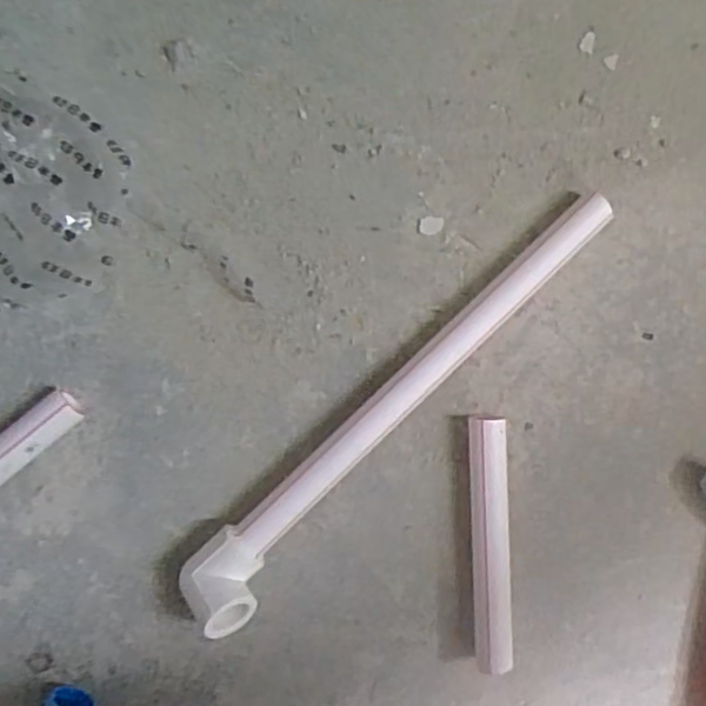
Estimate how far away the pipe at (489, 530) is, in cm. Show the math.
Endpoints: (486, 416), (494, 675)
Real size ≈ 14.3 cm
Size in the image = √((494 − 486)² + (675 − 416)²) = 259 px
Focal length ≈ 740 px
Distance from the camera = focal length × real size / size in the image = 740 × 14.3 / 259 = 40.9 cm
